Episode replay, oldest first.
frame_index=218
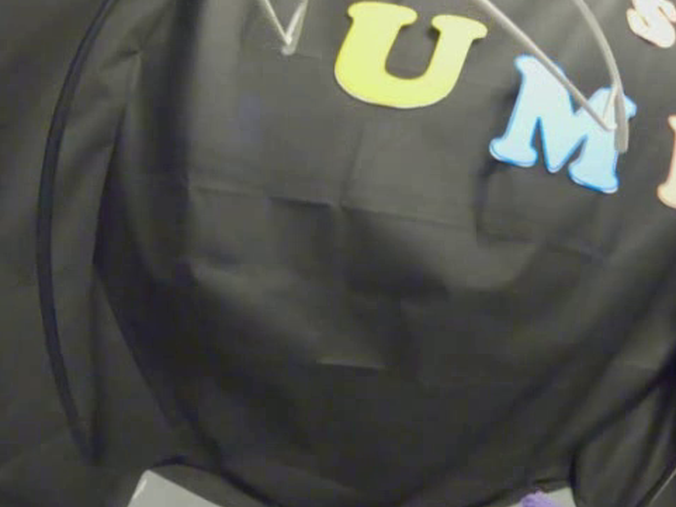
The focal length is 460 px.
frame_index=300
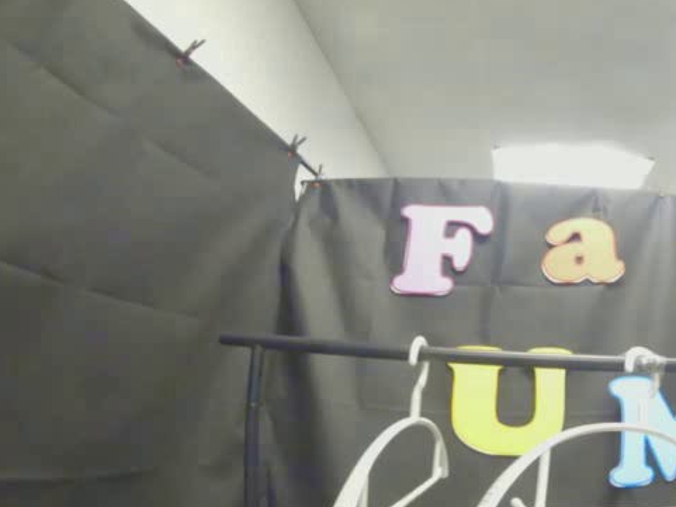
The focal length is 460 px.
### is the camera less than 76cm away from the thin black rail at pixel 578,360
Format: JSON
{"estimate": true}

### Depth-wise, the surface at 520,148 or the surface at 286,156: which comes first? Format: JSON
{"estimate": "surface at 286,156"}

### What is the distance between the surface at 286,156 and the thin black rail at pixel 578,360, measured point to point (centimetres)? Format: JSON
{"estimate_cm": 133.4}

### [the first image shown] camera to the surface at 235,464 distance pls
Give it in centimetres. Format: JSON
{"estimate_cm": 104.4}

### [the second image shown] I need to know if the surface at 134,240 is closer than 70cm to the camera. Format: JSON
{"estimate": false}

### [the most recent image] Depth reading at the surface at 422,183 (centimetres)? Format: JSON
{"estimate_cm": 148.1}

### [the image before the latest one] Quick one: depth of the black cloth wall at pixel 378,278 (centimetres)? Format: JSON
{"estimate_cm": 97.4}

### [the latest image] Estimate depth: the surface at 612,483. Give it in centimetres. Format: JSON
{"estimate_cm": 77.6}

